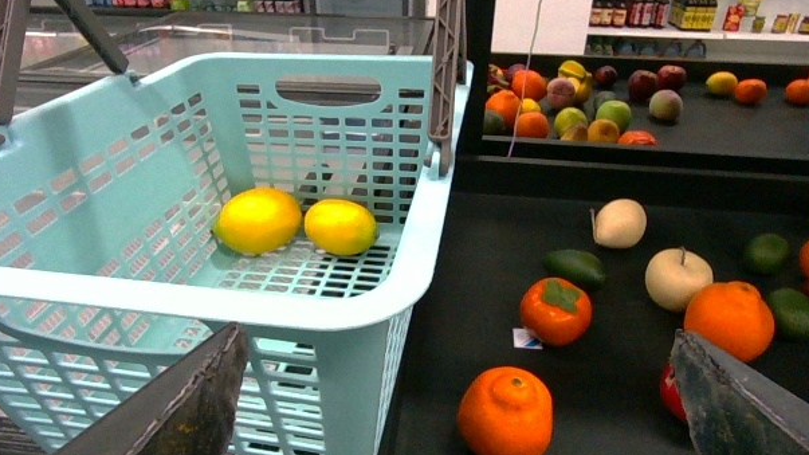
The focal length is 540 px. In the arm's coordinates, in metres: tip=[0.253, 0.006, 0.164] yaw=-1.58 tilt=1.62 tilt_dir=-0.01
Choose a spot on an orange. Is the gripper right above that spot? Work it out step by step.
Orange: at (506, 415)
Going straight down, the gripper lands: below the picture
Offset right in the picture: about 0.085 m
Offset up in the picture: about 0.278 m
Picture right, in the arm's axes = (cos(yaw), sin(yaw)) = (cos(-1.58), sin(-1.58)) = (-0.009, -1.000)
Picture up, in the arm's axes = (-sin(yaw), cos(yaw)) = (1.000, -0.009)
Move = offset right * picture right + offset up * picture up = 0.085 * (-0.009, -1.000) + 0.278 * (1.000, -0.009) = (0.277, -0.088) m
New position = tip + move = (0.253, 0.006) + (0.277, -0.088) = (0.530, -0.082) m
Length of the move = sqrt(0.277^2 + (-0.088)^2) = 0.291 m
Lined up (within 0.02 m)? 0.291 >= 0.02, so no
